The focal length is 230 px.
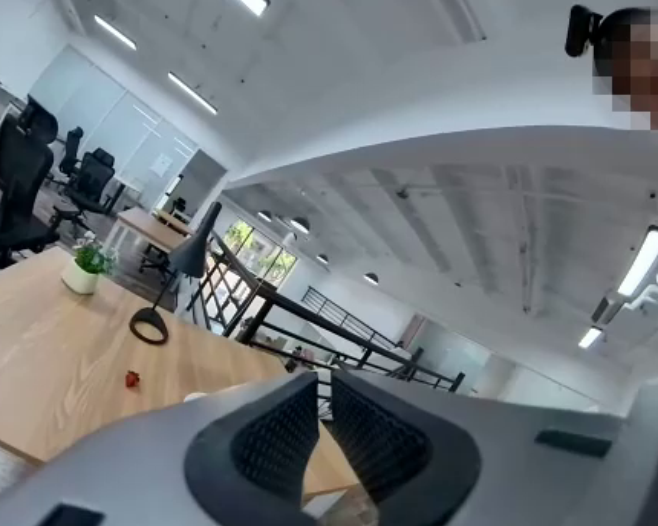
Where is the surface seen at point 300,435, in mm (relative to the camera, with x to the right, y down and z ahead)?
(-11, 73, 85)

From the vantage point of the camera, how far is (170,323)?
0.822m

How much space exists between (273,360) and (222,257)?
5.796ft

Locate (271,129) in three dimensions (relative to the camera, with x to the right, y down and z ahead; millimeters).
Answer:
(-1307, -3074, 4732)

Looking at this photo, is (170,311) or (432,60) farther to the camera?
(170,311)

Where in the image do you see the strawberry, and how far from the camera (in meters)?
(135, 381), 0.435 meters

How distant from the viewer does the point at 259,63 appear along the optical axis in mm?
2993

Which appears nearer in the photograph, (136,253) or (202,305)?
(202,305)

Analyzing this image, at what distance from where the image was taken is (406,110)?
138.3 centimetres

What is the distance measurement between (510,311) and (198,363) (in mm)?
6353

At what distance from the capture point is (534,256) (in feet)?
9.577

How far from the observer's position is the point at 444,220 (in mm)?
3873

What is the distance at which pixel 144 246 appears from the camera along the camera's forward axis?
138.54 inches

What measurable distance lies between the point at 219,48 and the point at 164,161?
264.3 cm

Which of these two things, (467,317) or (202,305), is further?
(467,317)

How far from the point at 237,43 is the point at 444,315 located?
7370 millimetres

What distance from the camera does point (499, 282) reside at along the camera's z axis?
14.278 feet

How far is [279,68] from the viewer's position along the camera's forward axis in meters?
2.915
